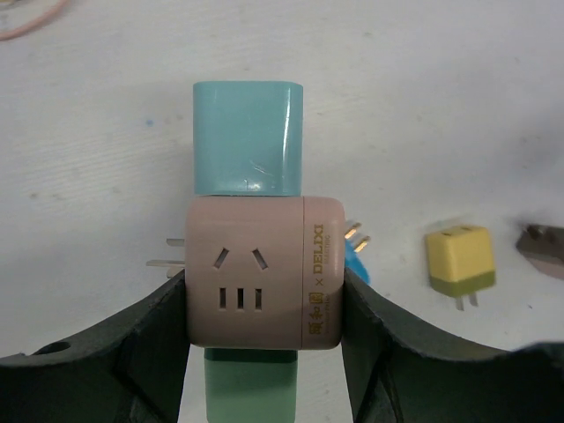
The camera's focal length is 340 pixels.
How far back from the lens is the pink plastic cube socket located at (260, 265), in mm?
around 118 millimeters
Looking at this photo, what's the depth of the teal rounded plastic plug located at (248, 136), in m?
around 0.125 meters
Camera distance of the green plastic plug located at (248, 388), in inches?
around 5.6 inches
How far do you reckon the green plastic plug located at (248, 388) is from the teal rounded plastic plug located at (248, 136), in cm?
around 10.2 centimeters
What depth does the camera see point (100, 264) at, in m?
around 0.206 meters
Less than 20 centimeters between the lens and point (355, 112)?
no
